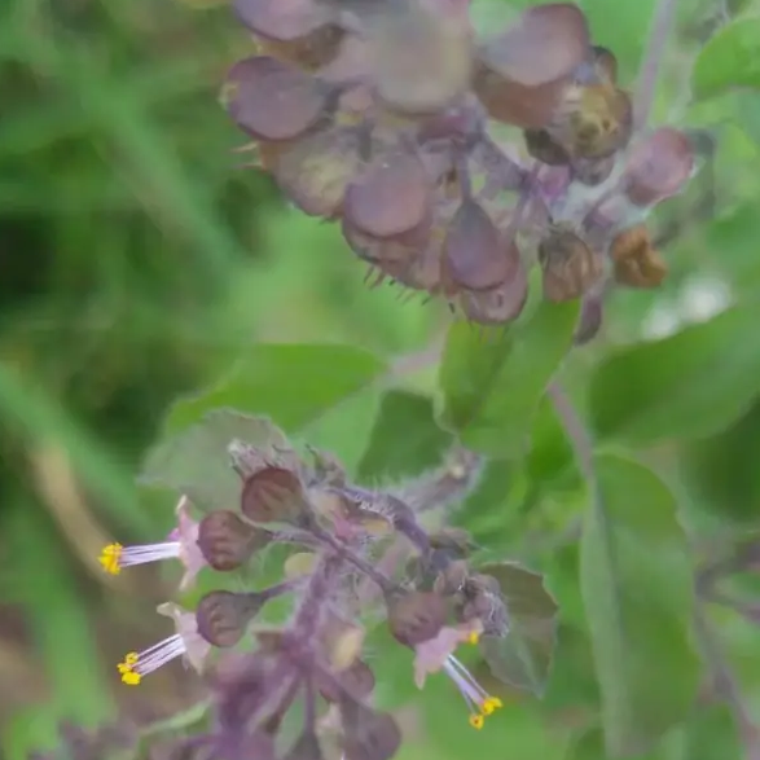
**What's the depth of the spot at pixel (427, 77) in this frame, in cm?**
10.9 cm

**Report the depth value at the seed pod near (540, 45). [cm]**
11.3 cm

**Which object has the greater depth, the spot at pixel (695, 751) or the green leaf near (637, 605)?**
the spot at pixel (695, 751)

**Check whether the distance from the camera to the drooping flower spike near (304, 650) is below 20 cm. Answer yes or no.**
yes

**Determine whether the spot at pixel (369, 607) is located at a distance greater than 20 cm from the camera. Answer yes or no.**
no

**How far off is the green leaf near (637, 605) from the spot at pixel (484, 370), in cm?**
2.3 cm

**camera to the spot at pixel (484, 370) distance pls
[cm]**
13.5 cm

